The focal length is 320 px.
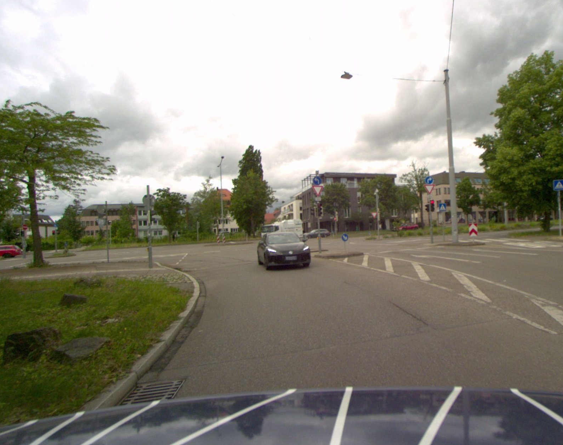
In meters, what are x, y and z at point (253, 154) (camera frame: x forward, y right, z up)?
(65.22, -4.56, 13.21)

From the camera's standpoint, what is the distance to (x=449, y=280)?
315 inches

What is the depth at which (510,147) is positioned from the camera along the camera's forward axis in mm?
21426

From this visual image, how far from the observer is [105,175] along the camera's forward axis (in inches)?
970

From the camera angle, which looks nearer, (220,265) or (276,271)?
(276,271)

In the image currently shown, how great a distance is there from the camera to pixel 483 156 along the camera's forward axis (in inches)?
937

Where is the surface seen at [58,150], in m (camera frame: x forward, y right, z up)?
(21.03, -11.87, 3.96)

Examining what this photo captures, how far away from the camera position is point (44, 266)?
2127cm

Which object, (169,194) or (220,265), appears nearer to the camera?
(220,265)

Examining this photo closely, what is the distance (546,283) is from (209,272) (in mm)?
12906

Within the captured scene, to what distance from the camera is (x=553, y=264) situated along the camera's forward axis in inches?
349

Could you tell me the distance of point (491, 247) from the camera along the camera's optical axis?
16.0 meters

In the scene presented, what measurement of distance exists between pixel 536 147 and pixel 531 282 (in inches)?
757

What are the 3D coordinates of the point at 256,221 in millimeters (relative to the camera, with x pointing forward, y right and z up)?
(64929, -3936, 132)

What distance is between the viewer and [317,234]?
53.5 m

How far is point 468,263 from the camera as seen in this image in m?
10.8

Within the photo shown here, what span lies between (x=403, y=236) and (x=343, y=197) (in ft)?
78.4

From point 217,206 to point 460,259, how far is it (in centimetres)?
4537

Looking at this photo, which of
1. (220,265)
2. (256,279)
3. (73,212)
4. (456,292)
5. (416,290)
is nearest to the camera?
(456,292)

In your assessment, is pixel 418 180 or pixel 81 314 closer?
pixel 81 314

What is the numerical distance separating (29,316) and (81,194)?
16.6 m

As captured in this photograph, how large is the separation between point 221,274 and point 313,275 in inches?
175

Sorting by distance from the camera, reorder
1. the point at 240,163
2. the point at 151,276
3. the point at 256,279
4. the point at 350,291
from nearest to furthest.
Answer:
1. the point at 350,291
2. the point at 256,279
3. the point at 151,276
4. the point at 240,163
